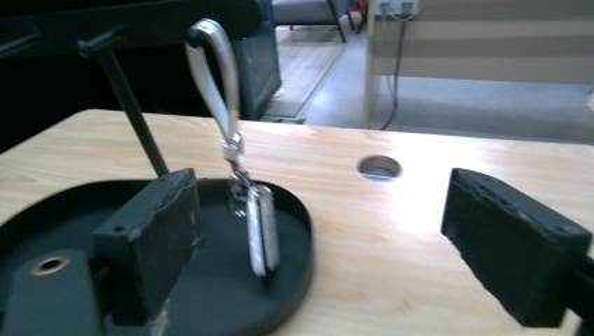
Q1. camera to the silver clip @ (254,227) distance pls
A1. 22.9 cm.

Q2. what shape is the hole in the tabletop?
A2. round

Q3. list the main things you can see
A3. wooden table, black rack with round base, hanging keychain, gripper fingers, chair in the background

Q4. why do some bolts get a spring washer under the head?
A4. It's meant to help keep the bolt from working loose under vibration.

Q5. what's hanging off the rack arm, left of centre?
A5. a keychain with a strap

